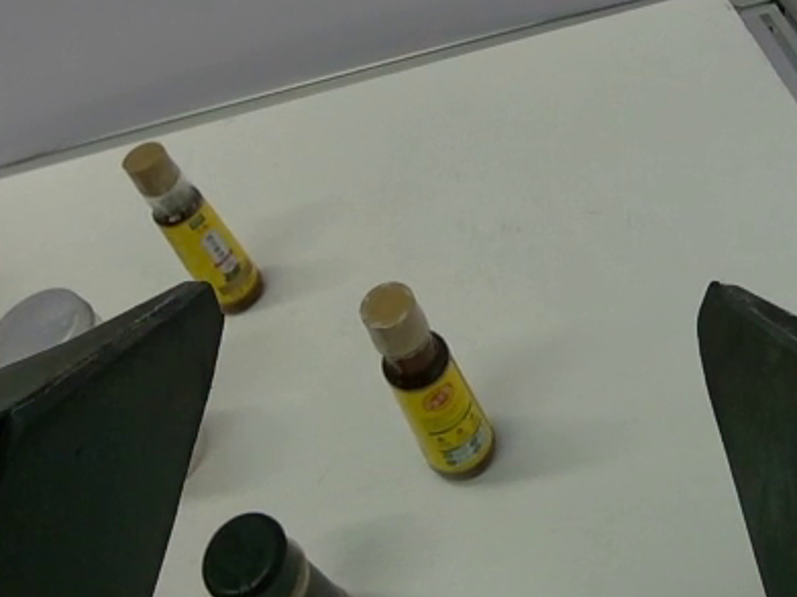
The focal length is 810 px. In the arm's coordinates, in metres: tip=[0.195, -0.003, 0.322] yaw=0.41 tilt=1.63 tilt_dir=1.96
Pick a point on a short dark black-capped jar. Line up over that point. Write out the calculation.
Short dark black-capped jar: pixel (259, 571)
Going straight down, the gripper lands: below the picture
Error right in the picture ≈ -0.148 m
Error up in the picture ≈ 0.038 m
Picture right, in the arm's axes = (cos(yaw), sin(yaw)) = (cos(0.41), sin(0.41)) = (0.917, 0.399)
Picture up, in the arm's axes = (-sin(yaw), cos(yaw)) = (-0.399, 0.917)
Move = error right · picture right + error up · picture up = -0.148 · (0.917, 0.399) + 0.038 · (-0.399, 0.917) = (-0.151, -0.024) m
Target = tip + move = (0.195, -0.003) + (-0.151, -0.024) = (0.044, -0.027) m
Length of the move = √((-0.151)² + (-0.024)²) = 0.153 m
Lined up before moving (within 0.02 m)? 0.153 ≥ 0.02, so no
